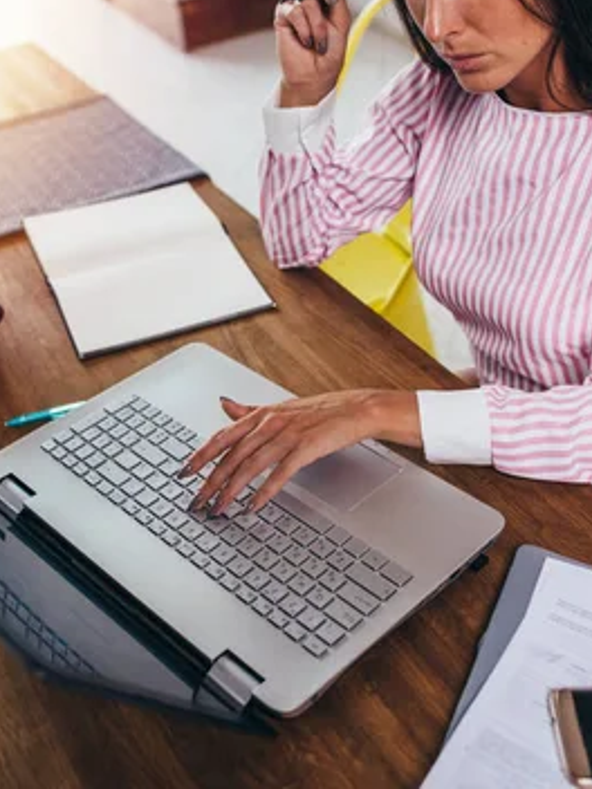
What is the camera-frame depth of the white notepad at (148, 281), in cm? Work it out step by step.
Opposite edges: (23, 223), (272, 306)
True span across the view ≈ 31.6 cm
Span in the image = √((272 - 23)² + (306 - 223)²) = 262 px
Focal length ≈ 1030 px
Distance from the camera = focal length · true span / span in the image = 1030 · 31.6 / 262 = 124.2 cm
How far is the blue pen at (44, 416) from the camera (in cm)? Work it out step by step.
Opposite edges: (4, 422), (83, 403)
True span across the view ≈ 8.1 cm
Span in the image = √((83 - 4)² + (422 - 403)²) = 81 px
Distance from the camera = focal length · true span / span in the image = 1030 · 8.1 / 81 = 103.0 cm
